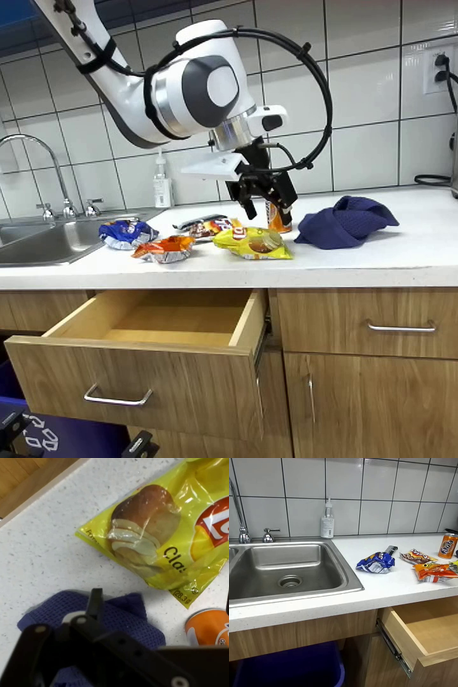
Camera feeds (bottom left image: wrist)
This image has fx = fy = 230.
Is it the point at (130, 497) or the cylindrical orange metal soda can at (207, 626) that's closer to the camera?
point at (130, 497)

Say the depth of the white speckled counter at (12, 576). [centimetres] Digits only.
22.7

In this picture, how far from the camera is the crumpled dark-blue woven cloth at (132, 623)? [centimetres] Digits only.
23.4

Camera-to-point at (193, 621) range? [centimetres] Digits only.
26.0

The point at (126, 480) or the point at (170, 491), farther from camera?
point at (126, 480)

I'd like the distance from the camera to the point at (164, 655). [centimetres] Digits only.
9.1

